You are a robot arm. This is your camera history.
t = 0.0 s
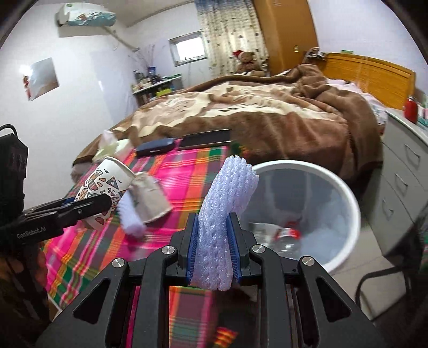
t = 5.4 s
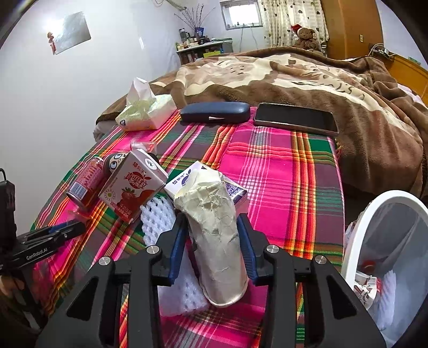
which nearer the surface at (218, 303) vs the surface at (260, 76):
the surface at (218, 303)
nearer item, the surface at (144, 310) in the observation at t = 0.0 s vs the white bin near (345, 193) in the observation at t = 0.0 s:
the surface at (144, 310) in the observation at t = 0.0 s
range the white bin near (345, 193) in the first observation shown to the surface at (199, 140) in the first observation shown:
398 millimetres
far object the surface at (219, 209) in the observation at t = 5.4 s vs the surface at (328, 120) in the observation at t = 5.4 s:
the surface at (328, 120) in the observation at t = 5.4 s
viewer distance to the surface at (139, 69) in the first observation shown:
2244 millimetres
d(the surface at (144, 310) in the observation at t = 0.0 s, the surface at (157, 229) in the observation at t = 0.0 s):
242 millimetres
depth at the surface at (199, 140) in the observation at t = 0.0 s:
476 millimetres
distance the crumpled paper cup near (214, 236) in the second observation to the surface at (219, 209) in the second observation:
16 millimetres
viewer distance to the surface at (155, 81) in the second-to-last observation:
2248 millimetres
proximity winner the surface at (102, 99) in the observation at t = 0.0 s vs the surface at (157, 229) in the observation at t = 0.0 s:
the surface at (157, 229) in the observation at t = 0.0 s
